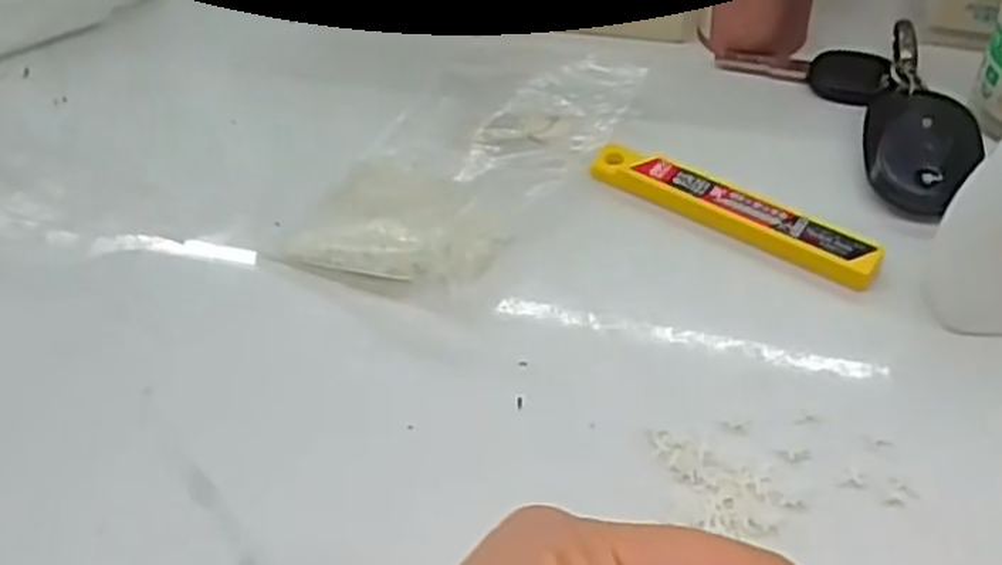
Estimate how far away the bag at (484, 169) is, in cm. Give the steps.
Edge pixels: (283, 253), (646, 68)
Physical size ≈ 14.9 cm
Apparent size = √((646 − 283)² + (253 − 68)²) = 407 px
Focal length ≈ 930 px
Depth = focal length × physical size / apparent size = 930 × 14.9 / 407 = 34.0 cm
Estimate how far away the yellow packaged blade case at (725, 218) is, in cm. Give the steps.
Edge pixels: (596, 154), (878, 272)
Physical size ≈ 10.4 cm
Apparent size = √((878 − 596)² + (272 − 154)²) = 306 px
Depth = focal length × physical size / apparent size = 930 × 10.4 / 306 = 31.6 cm
